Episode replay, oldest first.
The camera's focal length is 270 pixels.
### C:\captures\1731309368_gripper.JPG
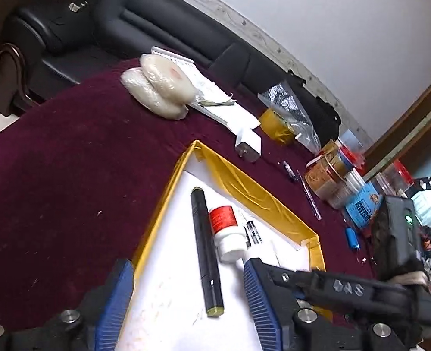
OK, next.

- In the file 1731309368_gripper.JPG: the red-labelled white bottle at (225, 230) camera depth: 255 mm
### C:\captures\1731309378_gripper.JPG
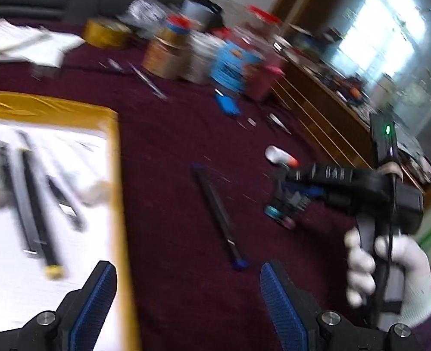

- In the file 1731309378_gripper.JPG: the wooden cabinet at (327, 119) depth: 1152 mm
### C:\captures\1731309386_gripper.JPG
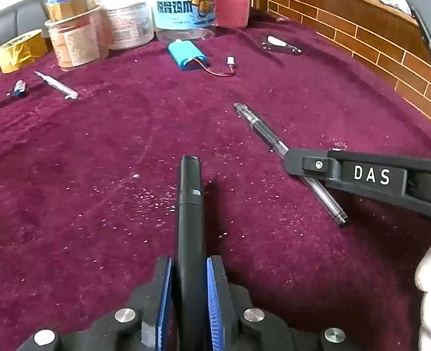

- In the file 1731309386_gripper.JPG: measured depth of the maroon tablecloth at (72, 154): 205 mm
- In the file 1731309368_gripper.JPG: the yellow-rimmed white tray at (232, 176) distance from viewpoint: 328 mm
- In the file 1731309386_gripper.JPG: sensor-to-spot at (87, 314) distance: 119 mm
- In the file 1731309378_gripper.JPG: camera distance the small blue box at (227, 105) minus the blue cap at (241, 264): 274 mm
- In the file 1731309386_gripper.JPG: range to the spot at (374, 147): 225 mm
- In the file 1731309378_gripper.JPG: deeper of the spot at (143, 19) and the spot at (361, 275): The spot at (143, 19)
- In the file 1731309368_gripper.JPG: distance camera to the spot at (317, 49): 1582 mm
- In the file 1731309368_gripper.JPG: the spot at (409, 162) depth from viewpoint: 1409 mm
